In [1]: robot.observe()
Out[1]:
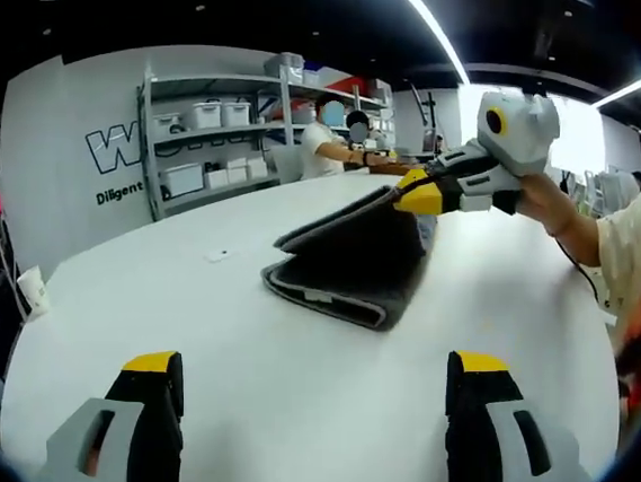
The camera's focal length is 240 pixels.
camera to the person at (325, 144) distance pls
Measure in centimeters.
155.1 centimeters
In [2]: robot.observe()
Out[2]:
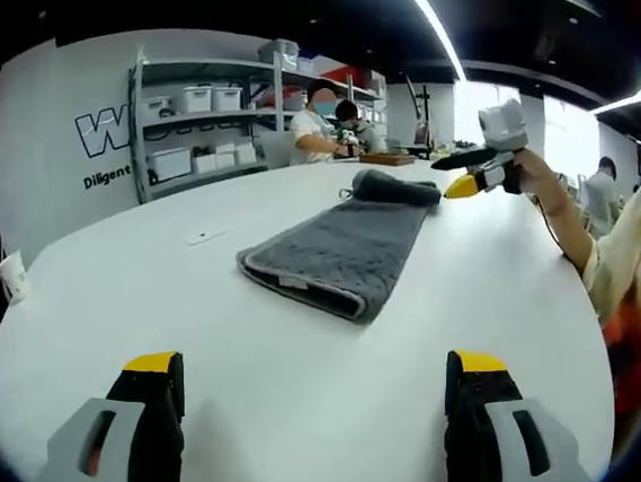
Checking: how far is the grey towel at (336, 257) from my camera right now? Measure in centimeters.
26.0 centimeters
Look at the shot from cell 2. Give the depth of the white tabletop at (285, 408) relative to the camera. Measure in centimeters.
11.4 centimeters
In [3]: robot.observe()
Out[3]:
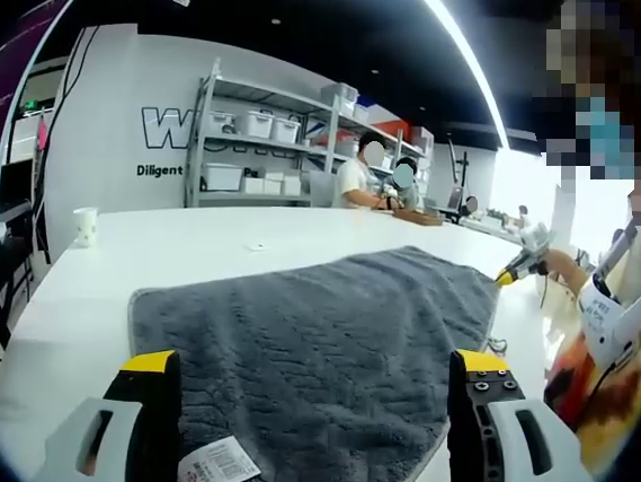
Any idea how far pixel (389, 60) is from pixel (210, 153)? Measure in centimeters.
264.1 centimeters
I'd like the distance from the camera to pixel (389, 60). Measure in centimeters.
246.9 centimeters
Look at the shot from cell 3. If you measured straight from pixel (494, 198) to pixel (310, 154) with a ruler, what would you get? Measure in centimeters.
463.7 centimeters
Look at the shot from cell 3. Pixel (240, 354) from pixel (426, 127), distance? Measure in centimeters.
624.3 centimeters
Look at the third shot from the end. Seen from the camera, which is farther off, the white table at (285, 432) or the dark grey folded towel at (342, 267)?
the dark grey folded towel
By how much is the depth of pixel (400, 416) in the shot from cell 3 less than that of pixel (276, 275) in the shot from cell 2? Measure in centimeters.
8.3 centimeters
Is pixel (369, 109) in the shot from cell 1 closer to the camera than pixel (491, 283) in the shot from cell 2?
no
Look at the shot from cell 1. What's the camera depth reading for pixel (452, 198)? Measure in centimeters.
19.3 centimeters
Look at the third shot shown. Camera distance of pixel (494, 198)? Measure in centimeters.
468.0 centimeters
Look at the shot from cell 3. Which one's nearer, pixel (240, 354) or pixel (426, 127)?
pixel (240, 354)
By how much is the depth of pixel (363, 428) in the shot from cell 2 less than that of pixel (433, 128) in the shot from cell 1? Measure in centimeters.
185.2 centimeters
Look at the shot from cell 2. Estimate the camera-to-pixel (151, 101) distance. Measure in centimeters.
140.5 centimeters
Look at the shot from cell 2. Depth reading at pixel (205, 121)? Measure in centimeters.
229.7 centimeters
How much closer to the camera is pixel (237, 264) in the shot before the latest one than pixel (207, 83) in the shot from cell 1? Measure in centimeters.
151.5 centimeters
